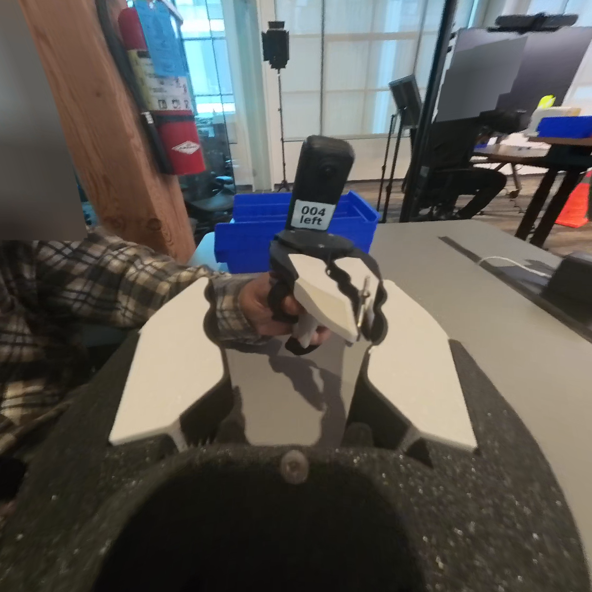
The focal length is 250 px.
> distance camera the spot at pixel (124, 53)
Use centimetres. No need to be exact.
51
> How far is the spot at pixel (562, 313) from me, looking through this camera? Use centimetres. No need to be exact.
36
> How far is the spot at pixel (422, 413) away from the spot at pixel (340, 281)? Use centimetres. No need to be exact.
13
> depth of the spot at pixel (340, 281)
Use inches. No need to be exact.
7
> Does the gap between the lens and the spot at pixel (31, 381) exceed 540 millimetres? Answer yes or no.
No
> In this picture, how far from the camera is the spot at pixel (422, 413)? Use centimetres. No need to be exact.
6
